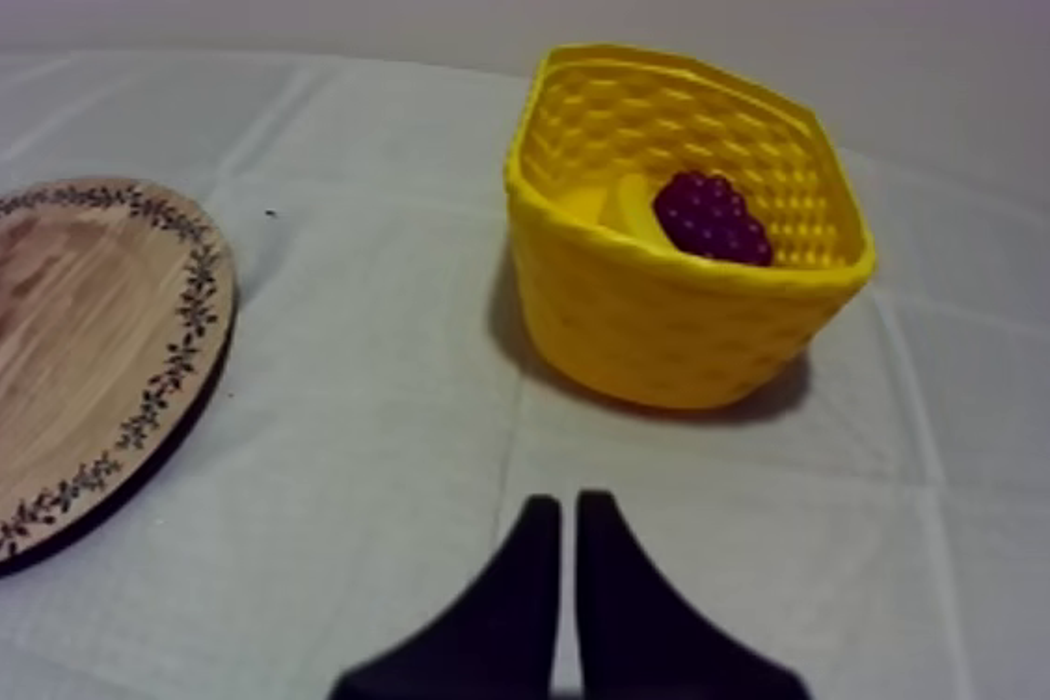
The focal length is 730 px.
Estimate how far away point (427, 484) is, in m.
0.312
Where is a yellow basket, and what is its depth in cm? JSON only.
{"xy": [671, 326], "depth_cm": 31.2}
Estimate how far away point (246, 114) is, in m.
0.504
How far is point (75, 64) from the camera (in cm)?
53.5
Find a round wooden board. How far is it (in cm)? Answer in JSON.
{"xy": [92, 265], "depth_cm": 35.8}
